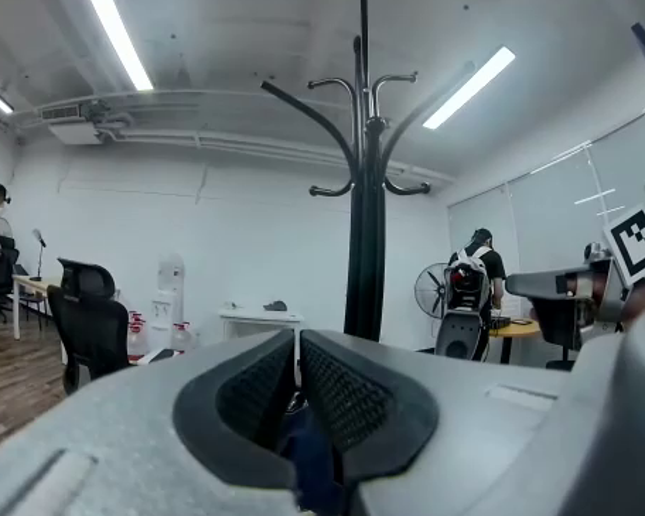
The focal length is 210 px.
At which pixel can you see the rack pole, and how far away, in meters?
[365,222], 0.322 meters

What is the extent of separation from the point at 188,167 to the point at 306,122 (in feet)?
6.29

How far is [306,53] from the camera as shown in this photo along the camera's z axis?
193.1 centimetres

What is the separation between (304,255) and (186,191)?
1.90 m

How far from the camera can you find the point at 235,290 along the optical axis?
2604 mm

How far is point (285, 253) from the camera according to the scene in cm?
282.8

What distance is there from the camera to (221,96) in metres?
2.24

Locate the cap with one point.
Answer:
(309, 460)

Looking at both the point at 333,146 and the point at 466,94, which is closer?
the point at 466,94

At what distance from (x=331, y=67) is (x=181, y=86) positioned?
7.035 ft

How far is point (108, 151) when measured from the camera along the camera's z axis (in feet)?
6.86

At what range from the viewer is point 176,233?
241.7 centimetres

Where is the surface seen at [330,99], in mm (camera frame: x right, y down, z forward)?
(176, -2422, 2753)

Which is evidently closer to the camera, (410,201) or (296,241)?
(296,241)

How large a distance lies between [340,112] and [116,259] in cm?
380.5

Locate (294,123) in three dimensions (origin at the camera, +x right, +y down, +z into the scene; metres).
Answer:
(-0.400, -2.106, 2.919)

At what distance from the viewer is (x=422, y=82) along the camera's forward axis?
2.29 m

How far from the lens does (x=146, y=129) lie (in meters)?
1.90

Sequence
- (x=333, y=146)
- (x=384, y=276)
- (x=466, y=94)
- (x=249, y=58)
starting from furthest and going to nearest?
(x=333, y=146) > (x=249, y=58) > (x=466, y=94) > (x=384, y=276)
